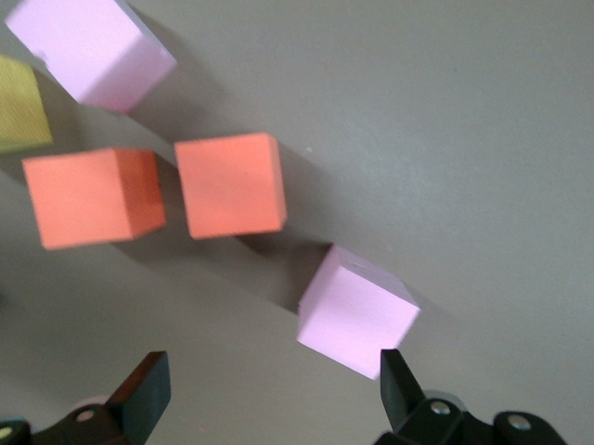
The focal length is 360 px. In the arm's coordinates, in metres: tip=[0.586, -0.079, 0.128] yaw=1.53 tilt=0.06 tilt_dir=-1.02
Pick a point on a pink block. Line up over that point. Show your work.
Pink block: pixel (357, 311)
Spot straight below the gripper: (292, 271)
Offset right in the image ≈ 0.046 m
Offset up in the image ≈ -0.009 m
Image right, in the arm's axes = (cos(yaw), sin(yaw)) = (cos(1.53), sin(1.53)) = (0.041, 0.999)
Image up, in the arm's axes = (-sin(yaw), cos(yaw)) = (-0.999, 0.041)
Move = offset right × image right + offset up × image up = 0.046 × (0.041, 0.999) + (-0.009) × (-0.999, 0.041) = (0.011, 0.046) m
Target = tip + move = (0.586, -0.079) + (0.011, 0.046) = (0.597, -0.033) m
Distance to move = √(0.011² + 0.046²) = 0.047 m
Lined up before the move (within 0.02 m)? 0.047 ≥ 0.02, so no
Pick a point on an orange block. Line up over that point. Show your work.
Orange block: pixel (99, 195)
Spot straight below the gripper: (292, 271)
Offset right in the image ≈ -0.123 m
Offset up in the image ≈ 0.069 m
Image right, in the arm's axes = (cos(yaw), sin(yaw)) = (cos(1.53), sin(1.53)) = (0.041, 0.999)
Image up, in the arm's axes = (-sin(yaw), cos(yaw)) = (-0.999, 0.041)
Move = offset right × image right + offset up × image up = -0.123 × (0.041, 0.999) + 0.069 × (-0.999, 0.041) = (-0.074, -0.120) m
Target = tip + move = (0.586, -0.079) + (-0.074, -0.120) = (0.512, -0.199) m
Distance to move = √((-0.074)² + (-0.120)²) = 0.141 m
Lined up before the move (within 0.02 m)? 0.141 ≥ 0.02, so no
